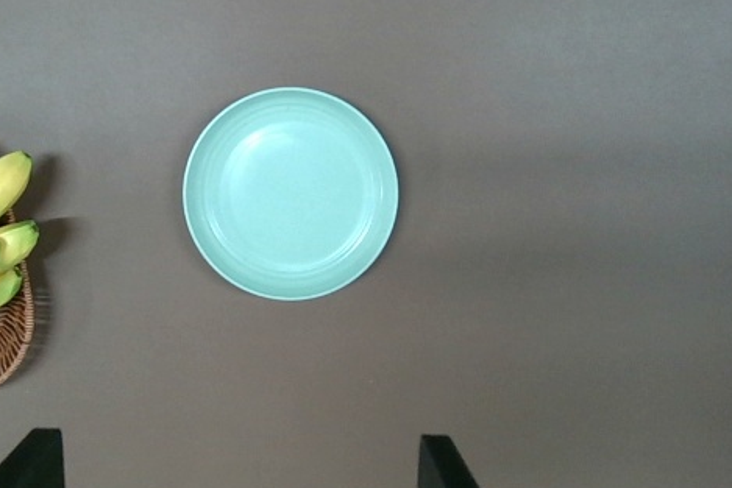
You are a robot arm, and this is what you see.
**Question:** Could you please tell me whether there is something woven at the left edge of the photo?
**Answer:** Yes, there is a brown woven basket at the left edge.

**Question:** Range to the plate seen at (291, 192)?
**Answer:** It's roughly 57.8 centimetres from the lens.

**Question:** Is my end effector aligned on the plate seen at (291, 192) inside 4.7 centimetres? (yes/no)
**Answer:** No.

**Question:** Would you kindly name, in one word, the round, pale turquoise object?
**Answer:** Plate

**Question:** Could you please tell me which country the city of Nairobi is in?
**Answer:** Kenya

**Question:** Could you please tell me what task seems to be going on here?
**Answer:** Possibly moving items on a table

